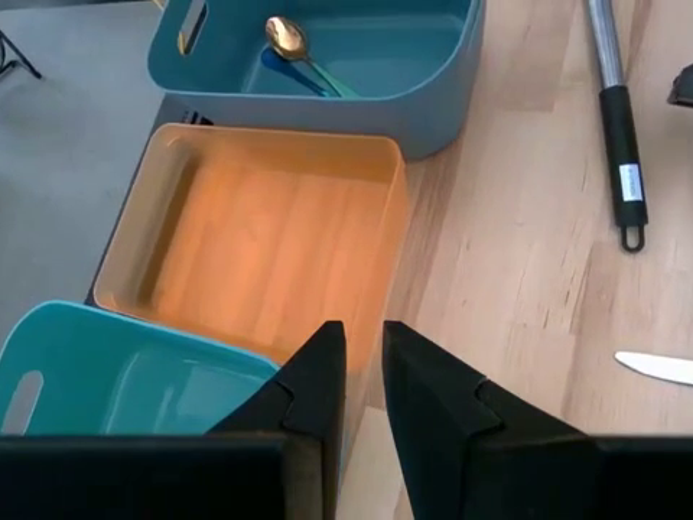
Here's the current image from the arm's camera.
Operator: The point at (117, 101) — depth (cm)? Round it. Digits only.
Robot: 194
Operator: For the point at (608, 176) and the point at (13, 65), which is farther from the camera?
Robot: point at (13, 65)
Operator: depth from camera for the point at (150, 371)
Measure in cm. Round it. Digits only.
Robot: 44
